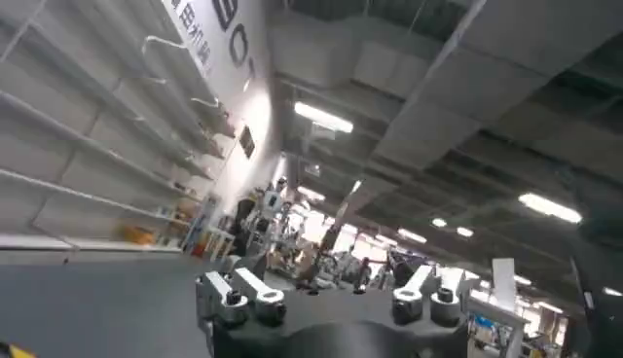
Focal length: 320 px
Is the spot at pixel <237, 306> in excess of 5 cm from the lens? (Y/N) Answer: Y.
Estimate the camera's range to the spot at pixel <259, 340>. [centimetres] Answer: It's 12.4 cm away.
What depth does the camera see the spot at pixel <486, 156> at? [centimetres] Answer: Looks like 470.4 cm.
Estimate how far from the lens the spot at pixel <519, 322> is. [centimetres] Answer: Somewhere near 172.3 cm.
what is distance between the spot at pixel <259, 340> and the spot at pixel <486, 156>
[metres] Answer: It's about 5.282 m.
